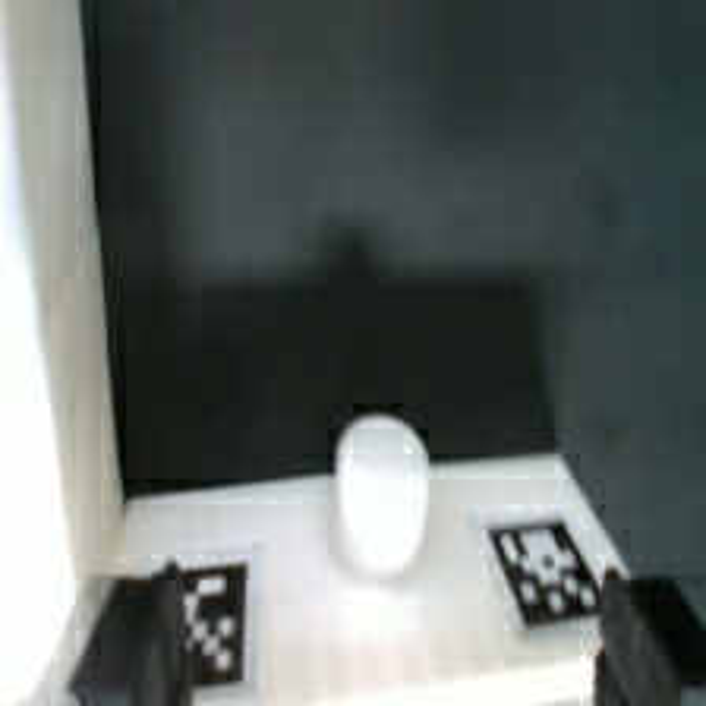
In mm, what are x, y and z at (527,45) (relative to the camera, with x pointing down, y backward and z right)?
(-36, -107, 36)

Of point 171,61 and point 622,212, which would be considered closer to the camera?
point 171,61

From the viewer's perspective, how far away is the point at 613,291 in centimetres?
12.7

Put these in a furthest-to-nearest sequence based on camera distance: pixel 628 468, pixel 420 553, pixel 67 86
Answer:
1. pixel 628 468
2. pixel 420 553
3. pixel 67 86

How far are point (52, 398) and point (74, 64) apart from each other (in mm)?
34

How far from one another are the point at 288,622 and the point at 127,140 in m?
0.061

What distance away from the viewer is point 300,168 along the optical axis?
105 millimetres

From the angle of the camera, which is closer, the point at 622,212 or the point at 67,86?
the point at 67,86

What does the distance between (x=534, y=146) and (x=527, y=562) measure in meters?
0.054

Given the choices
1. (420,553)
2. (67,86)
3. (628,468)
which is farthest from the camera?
(628,468)

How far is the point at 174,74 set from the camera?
0.317 feet

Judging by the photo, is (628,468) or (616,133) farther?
(628,468)

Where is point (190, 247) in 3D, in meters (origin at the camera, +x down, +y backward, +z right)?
(-0.012, -0.106, -0.035)

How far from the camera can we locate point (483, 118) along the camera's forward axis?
109 millimetres

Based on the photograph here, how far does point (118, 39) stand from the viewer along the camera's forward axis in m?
0.094

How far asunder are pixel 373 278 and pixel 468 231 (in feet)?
0.075

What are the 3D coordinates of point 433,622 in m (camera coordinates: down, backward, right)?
(0.029, -0.093, 0.014)

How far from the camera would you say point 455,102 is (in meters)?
0.107

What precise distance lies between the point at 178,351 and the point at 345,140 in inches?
1.79

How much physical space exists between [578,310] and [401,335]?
0.046 meters

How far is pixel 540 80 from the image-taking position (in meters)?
0.109

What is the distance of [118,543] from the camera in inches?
4.07

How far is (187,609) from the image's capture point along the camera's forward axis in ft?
0.302
